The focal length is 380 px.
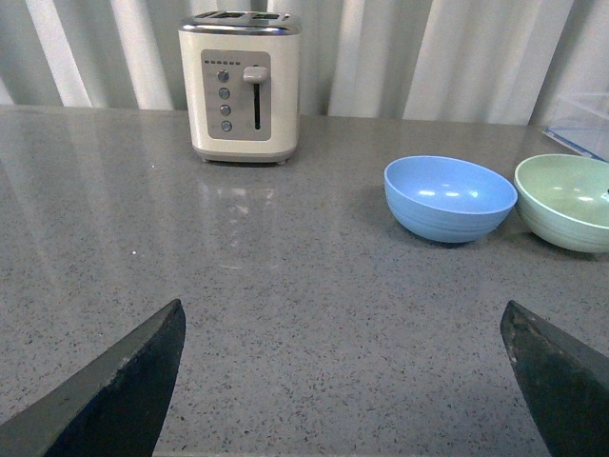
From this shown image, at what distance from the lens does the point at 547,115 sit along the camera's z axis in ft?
2.57

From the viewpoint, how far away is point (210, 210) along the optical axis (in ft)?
1.43

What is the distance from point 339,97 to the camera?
751mm

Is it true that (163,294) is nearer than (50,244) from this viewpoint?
Yes

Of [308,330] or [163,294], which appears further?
[163,294]

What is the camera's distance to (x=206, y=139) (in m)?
0.51

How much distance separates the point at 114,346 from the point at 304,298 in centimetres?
24.3

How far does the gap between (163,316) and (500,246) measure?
0.39 meters

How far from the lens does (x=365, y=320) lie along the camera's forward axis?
11.76 inches

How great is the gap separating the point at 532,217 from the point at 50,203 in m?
0.53

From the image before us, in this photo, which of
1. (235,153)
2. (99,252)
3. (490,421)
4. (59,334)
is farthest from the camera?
(235,153)

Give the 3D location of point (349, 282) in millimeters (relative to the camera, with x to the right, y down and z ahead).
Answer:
(40, 43, 337)

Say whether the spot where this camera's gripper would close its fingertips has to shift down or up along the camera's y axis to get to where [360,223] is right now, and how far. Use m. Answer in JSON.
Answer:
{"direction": "up", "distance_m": 0.033}

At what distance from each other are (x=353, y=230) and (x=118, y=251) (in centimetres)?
23.6

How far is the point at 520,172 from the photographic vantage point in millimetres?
424

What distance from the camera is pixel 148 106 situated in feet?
2.49

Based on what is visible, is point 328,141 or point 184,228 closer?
point 184,228

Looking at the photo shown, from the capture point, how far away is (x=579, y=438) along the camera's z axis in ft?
0.25

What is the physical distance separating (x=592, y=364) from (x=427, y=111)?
0.78 m

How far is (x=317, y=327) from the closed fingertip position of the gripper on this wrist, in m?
0.20

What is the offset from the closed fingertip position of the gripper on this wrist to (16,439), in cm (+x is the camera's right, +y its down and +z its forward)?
(-5.2, 1.0, -4.4)

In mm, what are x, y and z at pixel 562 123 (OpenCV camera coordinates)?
(481, -206, 700)

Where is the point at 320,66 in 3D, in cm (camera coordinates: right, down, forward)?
(3.1, -33.0, 74.3)

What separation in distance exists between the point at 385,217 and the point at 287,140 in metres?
0.18

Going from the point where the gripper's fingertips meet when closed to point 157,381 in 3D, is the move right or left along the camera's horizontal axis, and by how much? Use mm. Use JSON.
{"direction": "left", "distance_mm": 42}

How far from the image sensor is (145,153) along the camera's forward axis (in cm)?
57.4

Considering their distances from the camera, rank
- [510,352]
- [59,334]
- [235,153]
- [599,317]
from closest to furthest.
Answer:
[510,352] → [59,334] → [599,317] → [235,153]
